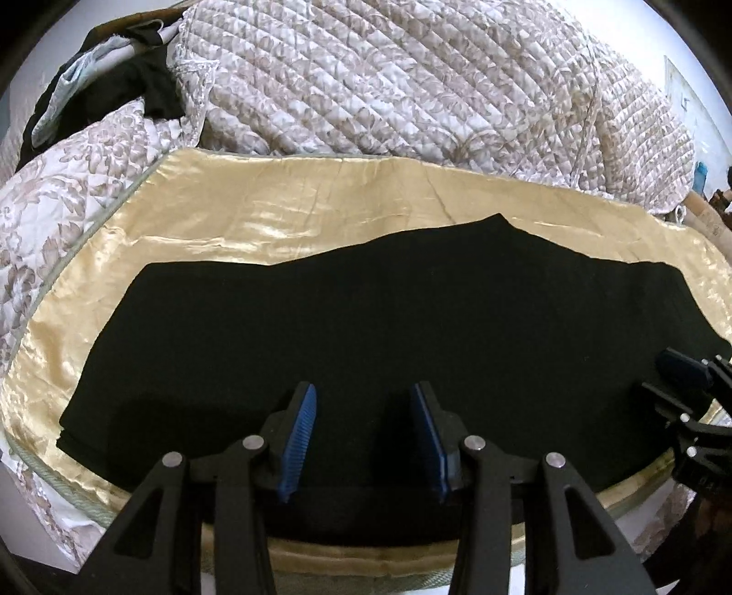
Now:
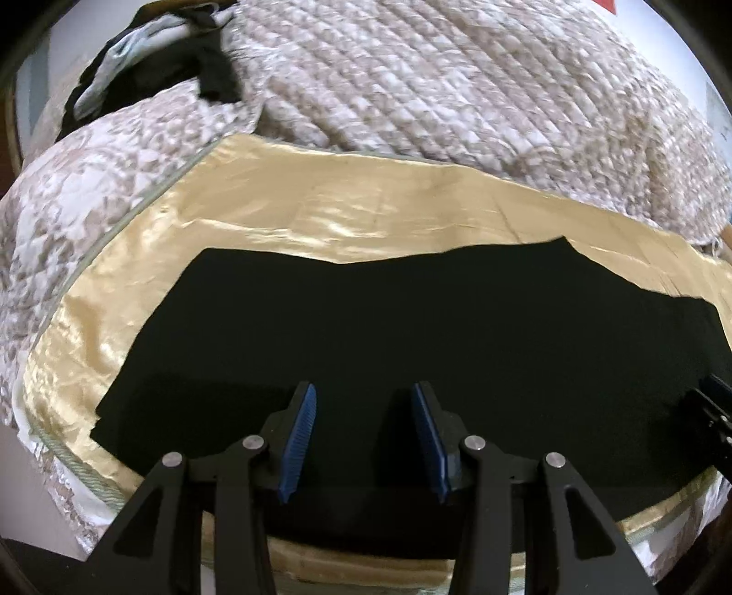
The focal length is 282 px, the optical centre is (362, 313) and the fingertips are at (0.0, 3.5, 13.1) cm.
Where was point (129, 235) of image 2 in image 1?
[82, 258]
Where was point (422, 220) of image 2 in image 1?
[355, 214]
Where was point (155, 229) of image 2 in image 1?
[106, 251]
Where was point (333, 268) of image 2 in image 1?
[264, 270]
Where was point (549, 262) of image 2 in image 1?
[487, 241]
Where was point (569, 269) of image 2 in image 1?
[510, 246]
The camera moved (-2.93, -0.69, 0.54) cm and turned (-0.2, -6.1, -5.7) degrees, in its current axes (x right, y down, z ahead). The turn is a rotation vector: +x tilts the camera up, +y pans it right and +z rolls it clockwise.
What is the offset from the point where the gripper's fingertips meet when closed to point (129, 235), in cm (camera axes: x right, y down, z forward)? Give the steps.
Same point in image 1: (82, 258)
Lens distortion: too large to triangulate
Depth ≈ 19.8 cm
Right of the camera ≈ -22.9 cm
Down from the camera ≈ -7.8 cm
Offset = (right, down, depth) − fingertips = (-22.9, -7.8, 19.8) − (0.0, 3.5, 13.1) = (-22.9, -11.3, 6.7) cm
Between the fingers? no
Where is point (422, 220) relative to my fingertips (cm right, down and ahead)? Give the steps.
Same point in image 1: (355, 214)
Lens distortion: too large to triangulate
Depth ≈ 27.0 cm
Right of the camera ≈ 6.2 cm
Down from the camera ≈ -9.5 cm
Offset = (right, down, depth) − fingertips = (6.2, -9.5, 27.0) − (0.0, 3.5, 13.1) = (6.2, -13.0, 13.9) cm
Between the fingers? no
